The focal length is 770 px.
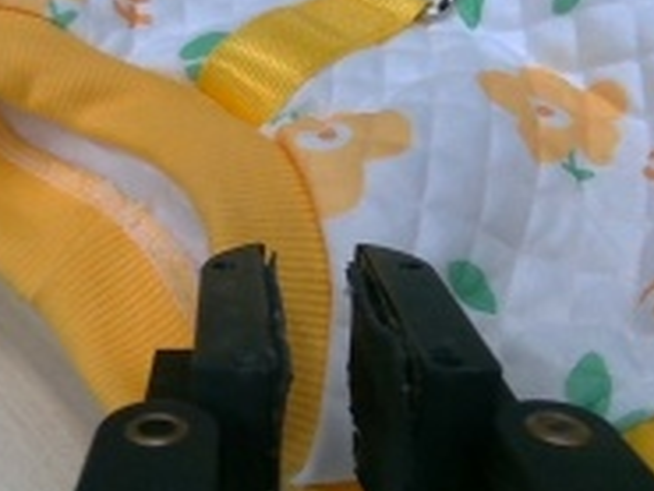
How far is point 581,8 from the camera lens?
15.7cm

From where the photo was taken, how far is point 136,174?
130 millimetres

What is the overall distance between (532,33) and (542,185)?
38 mm

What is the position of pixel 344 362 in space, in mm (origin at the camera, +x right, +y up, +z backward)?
(2, -15, -103)

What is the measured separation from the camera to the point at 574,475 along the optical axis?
64mm

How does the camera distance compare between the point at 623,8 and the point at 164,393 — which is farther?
the point at 623,8

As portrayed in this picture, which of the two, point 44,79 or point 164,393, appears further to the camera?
point 44,79

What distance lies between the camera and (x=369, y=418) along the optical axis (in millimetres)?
86

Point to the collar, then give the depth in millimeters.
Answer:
[72,178], 138 millimeters

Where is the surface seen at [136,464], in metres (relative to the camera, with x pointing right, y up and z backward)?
(-0.016, -0.018, -0.063)

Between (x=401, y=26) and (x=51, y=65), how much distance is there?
0.073 m

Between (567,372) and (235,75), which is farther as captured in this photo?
(235,75)

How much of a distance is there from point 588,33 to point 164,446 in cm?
12.5

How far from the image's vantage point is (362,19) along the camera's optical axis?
0.539ft

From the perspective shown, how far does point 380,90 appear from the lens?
14.7 centimetres

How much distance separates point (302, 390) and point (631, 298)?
2.59 inches

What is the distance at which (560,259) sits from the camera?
0.139m

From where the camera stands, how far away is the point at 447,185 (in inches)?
5.29
